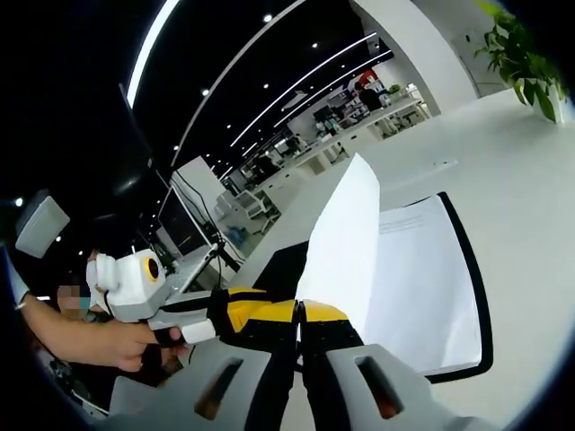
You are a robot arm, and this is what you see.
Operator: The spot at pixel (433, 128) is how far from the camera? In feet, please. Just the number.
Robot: 2
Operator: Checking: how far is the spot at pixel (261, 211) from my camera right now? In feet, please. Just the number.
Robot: 11
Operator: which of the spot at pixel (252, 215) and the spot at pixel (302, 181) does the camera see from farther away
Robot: spot at pixel (252, 215)
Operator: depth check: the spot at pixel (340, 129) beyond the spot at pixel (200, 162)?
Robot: Nope.
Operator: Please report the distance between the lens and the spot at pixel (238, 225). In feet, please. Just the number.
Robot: 13
